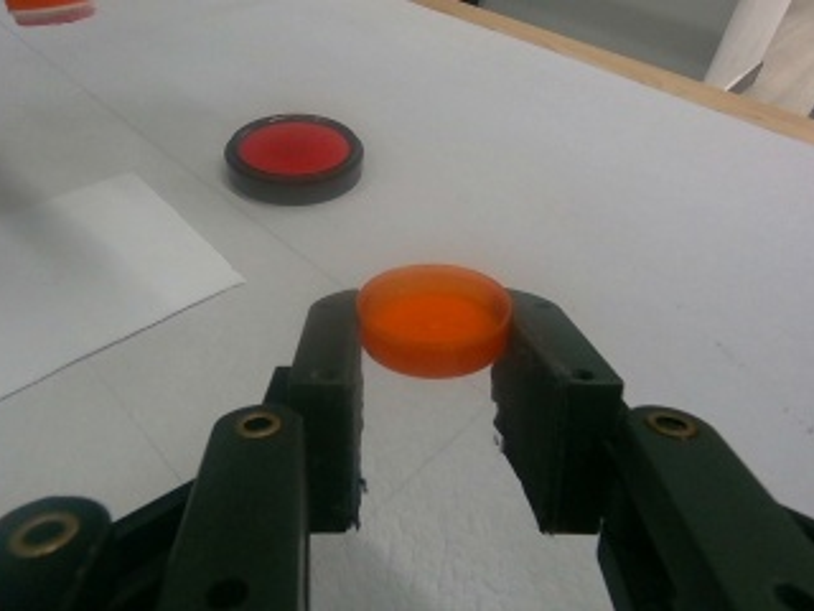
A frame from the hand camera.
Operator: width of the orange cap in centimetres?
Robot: About 2.3 cm.
